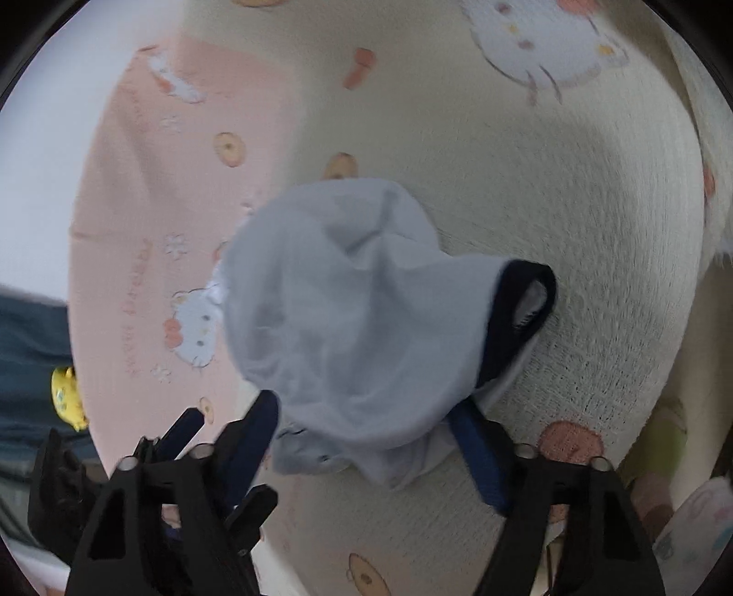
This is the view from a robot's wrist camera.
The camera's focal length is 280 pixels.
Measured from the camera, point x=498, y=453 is 7.3 centimetres away.
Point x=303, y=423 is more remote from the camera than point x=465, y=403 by 3.6 centimetres.
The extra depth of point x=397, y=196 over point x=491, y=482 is 9.3 centimetres.
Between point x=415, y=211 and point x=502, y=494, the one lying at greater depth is point x=415, y=211.
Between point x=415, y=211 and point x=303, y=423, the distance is 13.5 centimetres.
